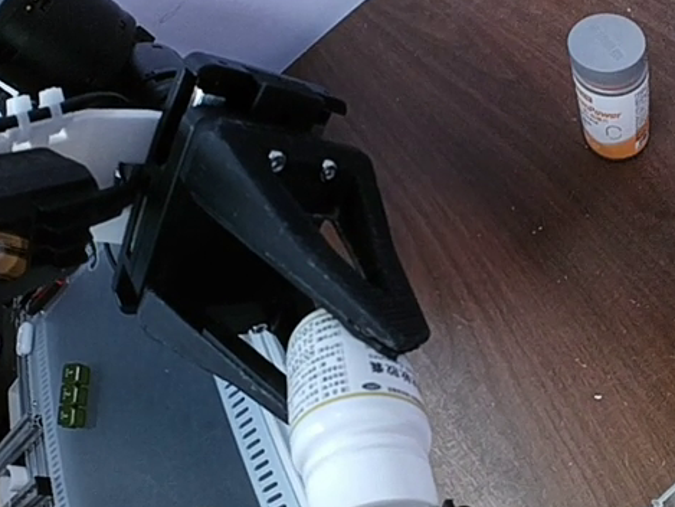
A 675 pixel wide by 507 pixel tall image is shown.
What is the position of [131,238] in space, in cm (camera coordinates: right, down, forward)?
(-7.2, -0.6, 16.0)

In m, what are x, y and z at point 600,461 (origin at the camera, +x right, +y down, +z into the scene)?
(0.174, 0.135, 0.269)

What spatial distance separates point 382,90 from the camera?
489 millimetres

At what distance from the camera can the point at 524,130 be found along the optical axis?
0.39m

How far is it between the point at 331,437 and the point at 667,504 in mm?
278

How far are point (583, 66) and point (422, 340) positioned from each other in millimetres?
234

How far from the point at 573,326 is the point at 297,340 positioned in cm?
25.8

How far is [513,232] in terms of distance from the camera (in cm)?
36.3

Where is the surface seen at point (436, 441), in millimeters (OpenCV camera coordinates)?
(74, 137, 336)

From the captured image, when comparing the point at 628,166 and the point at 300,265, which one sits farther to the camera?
the point at 628,166

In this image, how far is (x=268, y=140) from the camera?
0.448 feet

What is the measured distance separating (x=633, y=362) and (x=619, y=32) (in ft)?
0.70

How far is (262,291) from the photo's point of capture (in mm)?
173

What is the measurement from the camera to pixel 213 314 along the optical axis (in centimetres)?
15.7

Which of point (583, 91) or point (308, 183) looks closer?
point (308, 183)

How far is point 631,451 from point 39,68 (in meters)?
0.38

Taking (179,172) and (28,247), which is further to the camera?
(179,172)

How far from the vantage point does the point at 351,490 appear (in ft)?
0.29

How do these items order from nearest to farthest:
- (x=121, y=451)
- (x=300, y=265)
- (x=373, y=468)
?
(x=373, y=468) < (x=300, y=265) < (x=121, y=451)

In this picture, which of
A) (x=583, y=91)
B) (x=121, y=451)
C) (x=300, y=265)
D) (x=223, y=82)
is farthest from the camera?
(x=121, y=451)

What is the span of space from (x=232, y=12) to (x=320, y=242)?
557mm

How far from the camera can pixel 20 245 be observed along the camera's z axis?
10.6 cm

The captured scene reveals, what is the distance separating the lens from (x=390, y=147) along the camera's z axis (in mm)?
457
